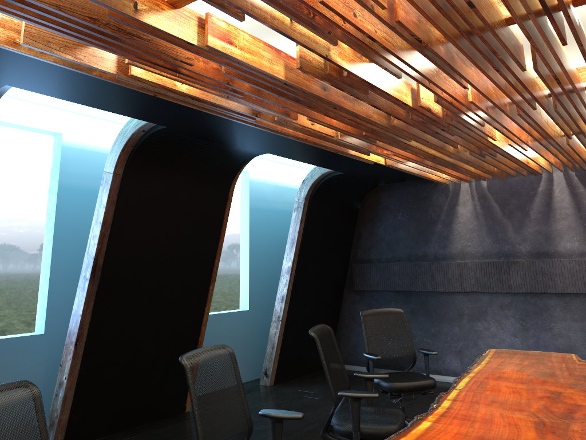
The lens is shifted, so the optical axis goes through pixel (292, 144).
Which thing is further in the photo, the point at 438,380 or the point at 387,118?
the point at 438,380

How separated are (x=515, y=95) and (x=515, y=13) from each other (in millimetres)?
1495

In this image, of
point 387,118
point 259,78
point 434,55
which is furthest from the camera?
point 387,118

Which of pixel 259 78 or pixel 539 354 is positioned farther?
pixel 539 354

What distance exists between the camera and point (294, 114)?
423 centimetres

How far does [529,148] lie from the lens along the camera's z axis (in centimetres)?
601

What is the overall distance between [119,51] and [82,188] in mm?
3644

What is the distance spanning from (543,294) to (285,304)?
11.9ft

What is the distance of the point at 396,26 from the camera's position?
8.77 ft

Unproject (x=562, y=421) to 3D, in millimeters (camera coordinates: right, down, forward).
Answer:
(1531, 1575, 2854)

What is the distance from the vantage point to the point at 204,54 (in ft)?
9.75

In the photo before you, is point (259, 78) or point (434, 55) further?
point (259, 78)

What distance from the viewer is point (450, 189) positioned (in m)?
7.99

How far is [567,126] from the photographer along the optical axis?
4611 mm

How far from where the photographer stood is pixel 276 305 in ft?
24.9

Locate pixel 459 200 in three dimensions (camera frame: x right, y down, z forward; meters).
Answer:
(2.61, 0.88, 7.87)

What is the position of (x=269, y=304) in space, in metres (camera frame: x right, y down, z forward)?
(-0.39, 2.68, 8.42)

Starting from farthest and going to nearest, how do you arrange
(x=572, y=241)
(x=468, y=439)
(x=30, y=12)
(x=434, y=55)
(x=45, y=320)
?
1. (x=572, y=241)
2. (x=45, y=320)
3. (x=434, y=55)
4. (x=468, y=439)
5. (x=30, y=12)

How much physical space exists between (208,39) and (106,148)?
4.10m

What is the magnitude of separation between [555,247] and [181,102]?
5.76 metres

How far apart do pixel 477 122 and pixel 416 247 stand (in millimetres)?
4169

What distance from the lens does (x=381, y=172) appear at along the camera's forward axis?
7468mm

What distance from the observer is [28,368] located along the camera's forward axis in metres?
5.23
